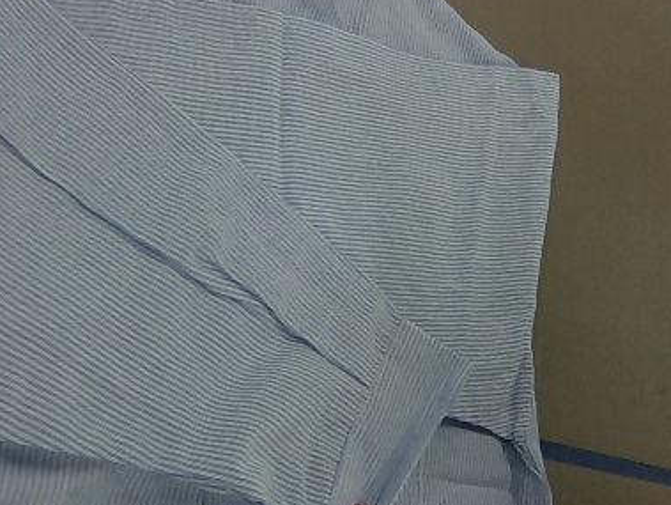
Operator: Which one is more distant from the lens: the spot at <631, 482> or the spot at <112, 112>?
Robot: spot at <631, 482>
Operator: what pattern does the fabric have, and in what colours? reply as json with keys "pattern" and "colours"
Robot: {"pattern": "thin stripes", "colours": ["blue", "white"]}
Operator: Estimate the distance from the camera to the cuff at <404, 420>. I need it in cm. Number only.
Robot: 39.4
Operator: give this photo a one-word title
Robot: shirt
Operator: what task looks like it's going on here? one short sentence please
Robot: it looks like a garment is being folded or laid out on a flat surface.
